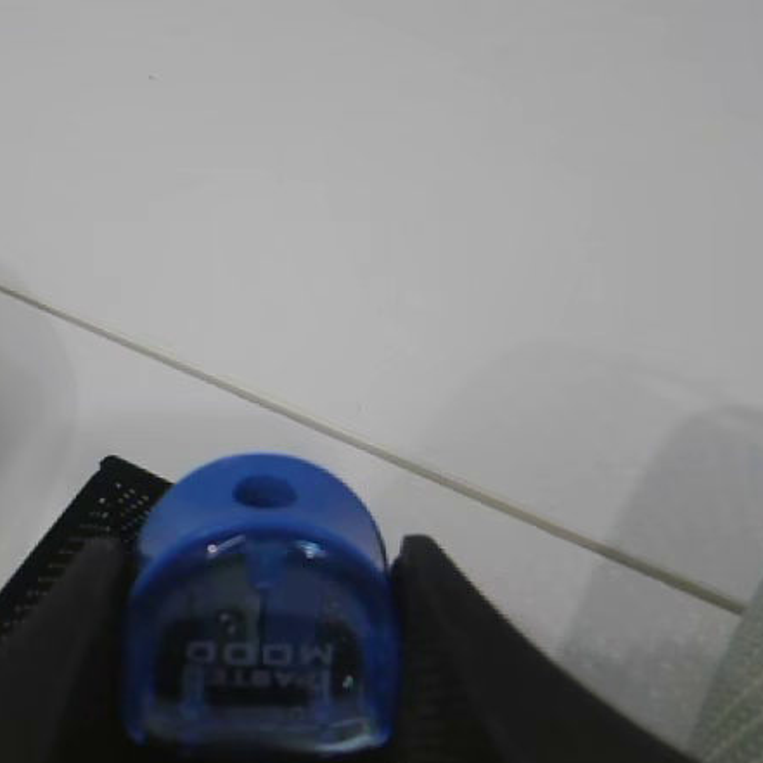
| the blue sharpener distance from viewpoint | 0.099 m. |
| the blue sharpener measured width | 0.031 m. |
